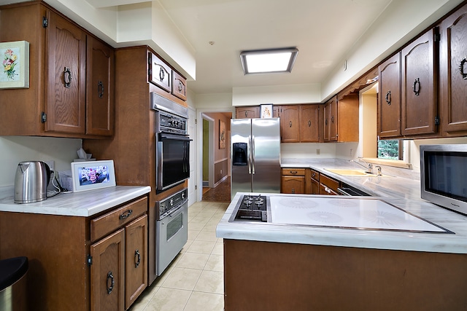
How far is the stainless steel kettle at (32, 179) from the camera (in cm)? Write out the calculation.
Endpoints: (32, 160), (32, 202)
Actual size ≈ 25.5 cm
Size in pixels = 202 - 160 = 42 px
Focal length ≈ 210 px
Depth = focal length · actual size / size in pixels = 210 · 25.5 / 42 = 127.5 cm
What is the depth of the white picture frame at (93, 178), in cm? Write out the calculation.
Endpoints: (71, 175), (115, 175)
Actual size ≈ 35.0 cm
Size in pixels = 115 - 71 = 44 px
Depth = focal length · actual size / size in pixels = 210 · 35.0 / 44 = 167.0 cm
